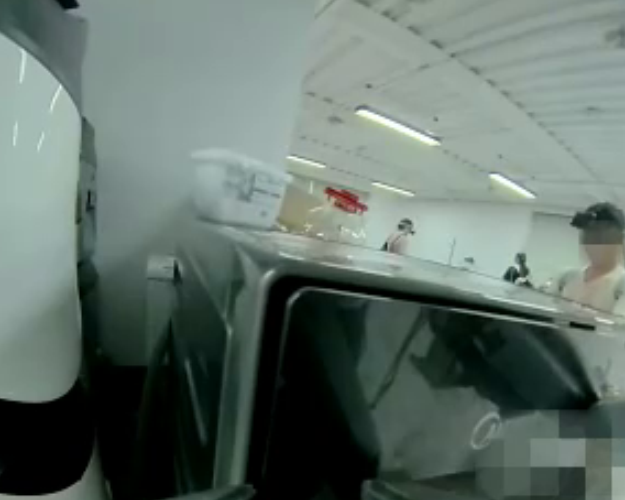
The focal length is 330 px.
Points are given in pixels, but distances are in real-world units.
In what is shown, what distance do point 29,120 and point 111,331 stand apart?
1.368 m

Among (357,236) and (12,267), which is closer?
(12,267)

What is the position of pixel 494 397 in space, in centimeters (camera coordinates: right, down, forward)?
(7.7, 5.9, 12.0)

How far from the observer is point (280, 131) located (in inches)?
67.37

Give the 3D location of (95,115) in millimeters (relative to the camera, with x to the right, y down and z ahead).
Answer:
(-824, -556, 1166)

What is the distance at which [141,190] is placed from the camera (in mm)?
1327

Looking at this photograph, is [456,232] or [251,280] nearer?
[251,280]

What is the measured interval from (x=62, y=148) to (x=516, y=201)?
6463 millimetres

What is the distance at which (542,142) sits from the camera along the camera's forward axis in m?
3.495

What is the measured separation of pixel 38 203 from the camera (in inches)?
9.32

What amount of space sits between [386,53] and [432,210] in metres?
4.182

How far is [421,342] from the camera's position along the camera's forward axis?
0.364 ft

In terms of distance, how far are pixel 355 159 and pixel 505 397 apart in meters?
5.496

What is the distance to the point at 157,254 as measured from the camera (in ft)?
4.619

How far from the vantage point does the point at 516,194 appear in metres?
5.173

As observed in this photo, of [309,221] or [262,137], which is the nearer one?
[309,221]

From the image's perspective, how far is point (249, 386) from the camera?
94mm

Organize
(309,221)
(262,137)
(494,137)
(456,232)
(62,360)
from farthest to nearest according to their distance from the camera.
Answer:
1. (456,232)
2. (494,137)
3. (262,137)
4. (309,221)
5. (62,360)

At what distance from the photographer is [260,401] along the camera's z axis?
0.100 m

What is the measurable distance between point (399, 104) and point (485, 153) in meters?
1.514

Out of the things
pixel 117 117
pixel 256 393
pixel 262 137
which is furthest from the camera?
pixel 262 137

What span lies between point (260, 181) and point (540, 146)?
14.259 ft

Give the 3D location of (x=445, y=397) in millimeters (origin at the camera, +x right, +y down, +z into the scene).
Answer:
(51, 54, 112)
